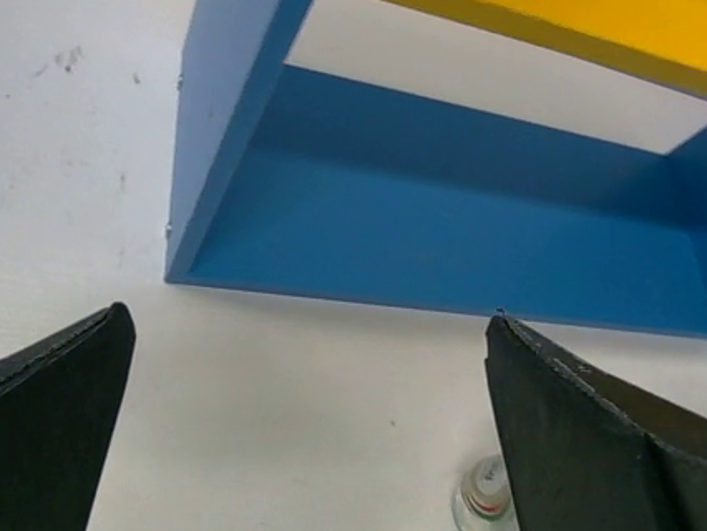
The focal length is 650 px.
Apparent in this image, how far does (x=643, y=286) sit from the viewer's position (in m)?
0.589

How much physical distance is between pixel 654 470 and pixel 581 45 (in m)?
0.218

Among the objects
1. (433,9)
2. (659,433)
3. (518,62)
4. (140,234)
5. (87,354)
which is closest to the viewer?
(659,433)

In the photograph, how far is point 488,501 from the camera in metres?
0.399

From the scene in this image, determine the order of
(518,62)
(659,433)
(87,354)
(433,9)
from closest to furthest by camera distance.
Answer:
(659,433), (87,354), (433,9), (518,62)

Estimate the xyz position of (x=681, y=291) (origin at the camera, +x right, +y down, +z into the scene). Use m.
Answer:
(0.303, 0.024, 0.607)

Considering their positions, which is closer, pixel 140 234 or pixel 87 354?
pixel 87 354

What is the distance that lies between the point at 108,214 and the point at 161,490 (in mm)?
180

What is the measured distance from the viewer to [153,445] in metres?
0.382

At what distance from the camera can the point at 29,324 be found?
380 mm

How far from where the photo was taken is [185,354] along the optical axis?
41.1 cm

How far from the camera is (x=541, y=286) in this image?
21.31 inches

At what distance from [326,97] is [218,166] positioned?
253mm

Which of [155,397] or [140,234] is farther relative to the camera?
[140,234]

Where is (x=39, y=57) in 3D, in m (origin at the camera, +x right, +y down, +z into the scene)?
(-0.226, -0.150, 0.453)

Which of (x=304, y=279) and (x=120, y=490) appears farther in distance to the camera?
(x=304, y=279)

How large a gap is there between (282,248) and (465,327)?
0.157m

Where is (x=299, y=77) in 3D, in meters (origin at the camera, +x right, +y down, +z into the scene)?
(-0.045, -0.156, 0.532)

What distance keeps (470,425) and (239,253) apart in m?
0.206

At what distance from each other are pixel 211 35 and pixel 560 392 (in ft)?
1.044

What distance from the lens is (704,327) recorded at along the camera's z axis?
0.599m

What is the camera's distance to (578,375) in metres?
0.106

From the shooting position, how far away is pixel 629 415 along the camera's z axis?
8.9cm
